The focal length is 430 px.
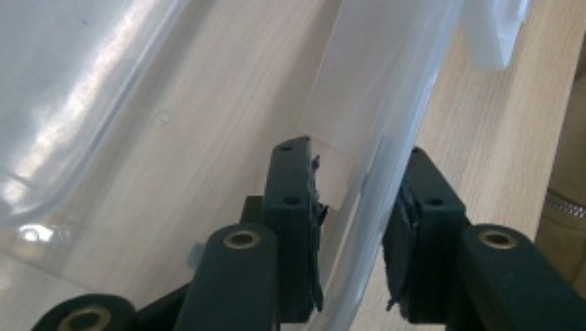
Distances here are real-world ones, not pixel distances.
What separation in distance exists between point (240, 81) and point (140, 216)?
7.0 cm

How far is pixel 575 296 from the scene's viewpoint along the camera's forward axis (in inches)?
2.31

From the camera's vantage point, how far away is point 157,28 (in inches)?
7.45

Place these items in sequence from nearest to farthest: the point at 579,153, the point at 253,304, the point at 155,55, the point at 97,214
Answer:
the point at 253,304 → the point at 97,214 → the point at 155,55 → the point at 579,153

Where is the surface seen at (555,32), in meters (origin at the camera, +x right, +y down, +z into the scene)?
(0.139, -0.071, 0.219)

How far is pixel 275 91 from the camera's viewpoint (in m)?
0.188

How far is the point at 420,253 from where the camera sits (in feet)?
0.267

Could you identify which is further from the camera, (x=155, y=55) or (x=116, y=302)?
(x=155, y=55)

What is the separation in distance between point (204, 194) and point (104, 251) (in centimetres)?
4.2

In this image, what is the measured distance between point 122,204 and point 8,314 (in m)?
0.053

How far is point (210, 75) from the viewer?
0.611ft

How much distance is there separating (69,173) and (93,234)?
0.085ft

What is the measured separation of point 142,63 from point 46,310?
103 mm

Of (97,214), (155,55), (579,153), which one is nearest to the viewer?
(97,214)

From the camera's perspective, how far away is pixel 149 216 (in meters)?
0.167

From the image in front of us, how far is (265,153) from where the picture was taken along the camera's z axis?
0.180 m

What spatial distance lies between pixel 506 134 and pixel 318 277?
153 millimetres

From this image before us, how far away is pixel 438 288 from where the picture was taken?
0.083 m

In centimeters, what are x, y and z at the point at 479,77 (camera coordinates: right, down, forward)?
(9.1, -4.3, 20.5)

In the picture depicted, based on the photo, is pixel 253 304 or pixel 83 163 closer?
pixel 253 304

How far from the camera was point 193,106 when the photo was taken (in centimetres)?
18.1

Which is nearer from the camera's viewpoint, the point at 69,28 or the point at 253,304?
the point at 253,304

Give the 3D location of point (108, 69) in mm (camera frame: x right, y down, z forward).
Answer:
(-76, -40, 181)
